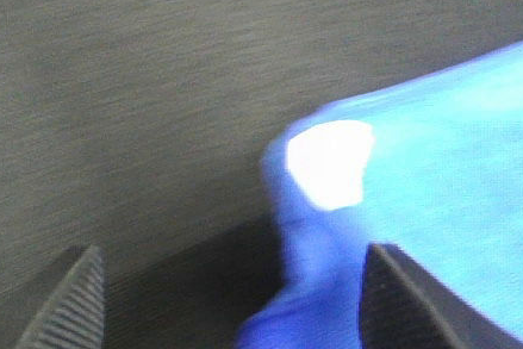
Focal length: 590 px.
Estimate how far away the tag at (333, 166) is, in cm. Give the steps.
True span: about 2.9 cm
Edge pixels: (286, 166), (366, 166)
Span in the image = 366 - 286 = 80 px
Distance = focal length * true span / span in the image = 590 * 2.9 / 80 = 21.4 cm
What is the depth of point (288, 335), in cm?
18.2
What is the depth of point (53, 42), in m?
0.237
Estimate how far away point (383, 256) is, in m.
0.109
